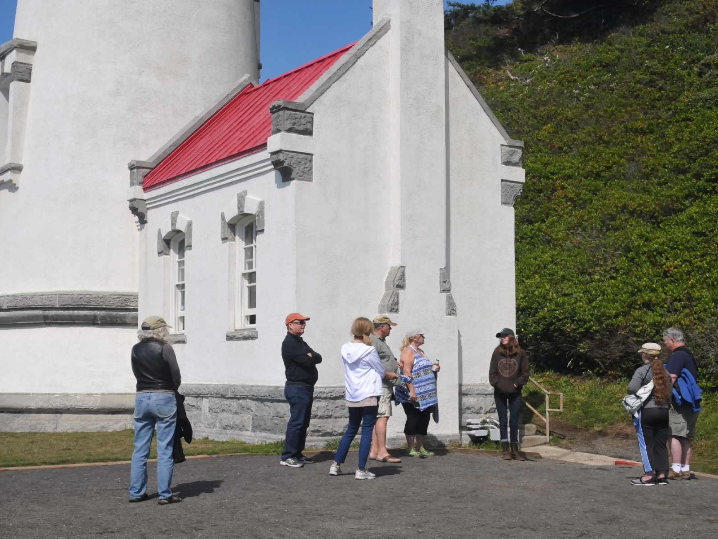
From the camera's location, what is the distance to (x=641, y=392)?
9408 mm

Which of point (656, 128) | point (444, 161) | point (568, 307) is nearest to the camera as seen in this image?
point (444, 161)

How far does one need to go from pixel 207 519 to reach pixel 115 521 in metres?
0.74

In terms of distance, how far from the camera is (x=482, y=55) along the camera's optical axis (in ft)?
126

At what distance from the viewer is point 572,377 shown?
55.9 ft

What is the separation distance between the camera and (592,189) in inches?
930

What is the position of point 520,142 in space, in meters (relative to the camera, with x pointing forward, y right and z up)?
(14.54, 2.62, 2.06)

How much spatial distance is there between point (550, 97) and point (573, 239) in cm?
1127

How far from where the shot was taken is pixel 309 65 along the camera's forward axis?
49.7 feet

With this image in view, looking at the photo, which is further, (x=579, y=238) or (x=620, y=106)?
(x=620, y=106)

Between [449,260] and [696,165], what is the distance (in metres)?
10.5

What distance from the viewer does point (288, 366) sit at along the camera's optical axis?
10287mm

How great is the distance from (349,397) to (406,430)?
7.11ft

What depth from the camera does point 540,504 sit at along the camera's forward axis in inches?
323

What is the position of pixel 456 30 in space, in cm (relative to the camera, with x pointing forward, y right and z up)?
(4225, 458, 1126)

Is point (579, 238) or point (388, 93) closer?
point (388, 93)

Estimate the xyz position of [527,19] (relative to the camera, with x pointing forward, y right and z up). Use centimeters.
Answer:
(3870, 726, 1078)

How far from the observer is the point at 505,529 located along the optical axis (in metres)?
7.13

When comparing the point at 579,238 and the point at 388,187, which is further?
the point at 579,238

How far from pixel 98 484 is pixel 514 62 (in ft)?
103

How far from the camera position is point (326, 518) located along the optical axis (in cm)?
746

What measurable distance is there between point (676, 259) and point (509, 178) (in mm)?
4978

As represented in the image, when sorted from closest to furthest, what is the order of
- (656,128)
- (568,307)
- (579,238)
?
(568,307) < (579,238) < (656,128)
